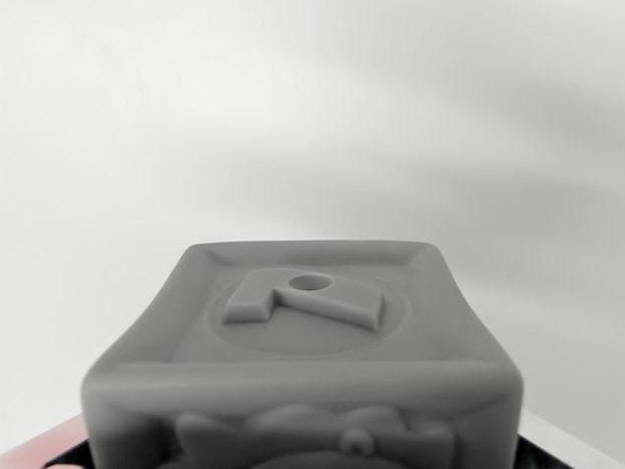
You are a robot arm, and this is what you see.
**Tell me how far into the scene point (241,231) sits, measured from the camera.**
Around 0.271 m.

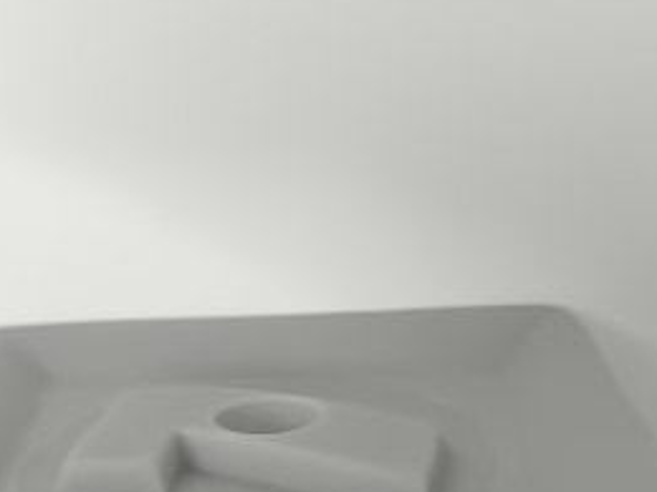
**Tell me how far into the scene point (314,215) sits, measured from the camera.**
Around 0.107 m.

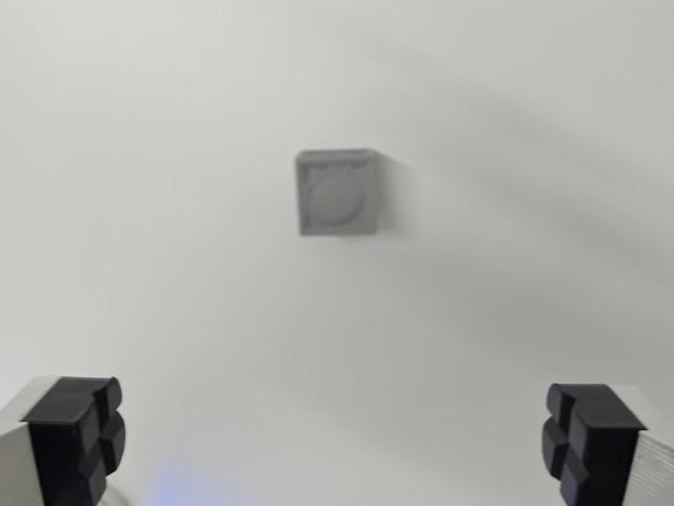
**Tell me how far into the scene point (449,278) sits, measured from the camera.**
Around 0.421 m.

